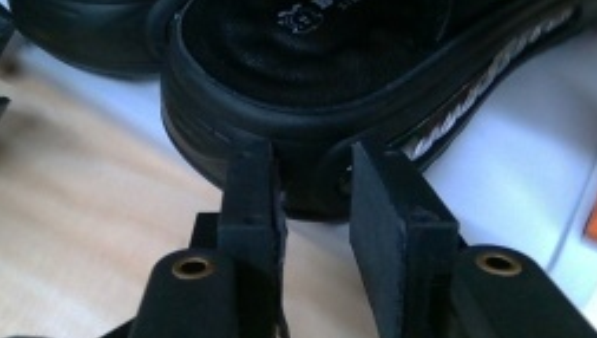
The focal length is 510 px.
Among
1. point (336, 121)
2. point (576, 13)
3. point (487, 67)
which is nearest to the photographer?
point (336, 121)

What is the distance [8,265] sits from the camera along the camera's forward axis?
13.6cm

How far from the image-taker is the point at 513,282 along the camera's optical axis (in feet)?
0.211

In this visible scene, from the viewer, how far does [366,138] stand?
0.325 feet

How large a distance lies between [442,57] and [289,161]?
0.123 ft

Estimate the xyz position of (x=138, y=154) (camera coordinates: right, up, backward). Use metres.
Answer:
(-0.048, 0.004, -0.152)

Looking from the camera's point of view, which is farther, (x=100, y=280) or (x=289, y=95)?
(x=100, y=280)

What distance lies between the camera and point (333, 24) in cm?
11.3

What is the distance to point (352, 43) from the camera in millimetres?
107

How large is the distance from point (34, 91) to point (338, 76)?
115mm

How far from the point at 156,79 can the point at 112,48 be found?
23 mm

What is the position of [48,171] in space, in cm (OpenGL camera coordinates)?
(-7.5, -0.1, -14.9)

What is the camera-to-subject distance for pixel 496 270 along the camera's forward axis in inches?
2.66

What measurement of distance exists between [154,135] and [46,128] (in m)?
0.036

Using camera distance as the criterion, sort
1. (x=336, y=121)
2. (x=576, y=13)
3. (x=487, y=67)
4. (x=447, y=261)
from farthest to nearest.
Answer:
(x=576, y=13), (x=487, y=67), (x=336, y=121), (x=447, y=261)

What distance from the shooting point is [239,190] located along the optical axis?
3.15 inches

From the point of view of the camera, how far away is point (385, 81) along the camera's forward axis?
10.0 cm

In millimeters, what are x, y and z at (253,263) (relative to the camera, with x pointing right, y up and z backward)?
(-6, -13, -71)

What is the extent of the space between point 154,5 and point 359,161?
0.079 m

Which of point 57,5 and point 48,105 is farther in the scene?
point 48,105

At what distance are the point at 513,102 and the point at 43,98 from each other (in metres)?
0.145

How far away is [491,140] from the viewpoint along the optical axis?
0.143 meters

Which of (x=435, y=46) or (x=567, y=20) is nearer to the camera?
(x=435, y=46)
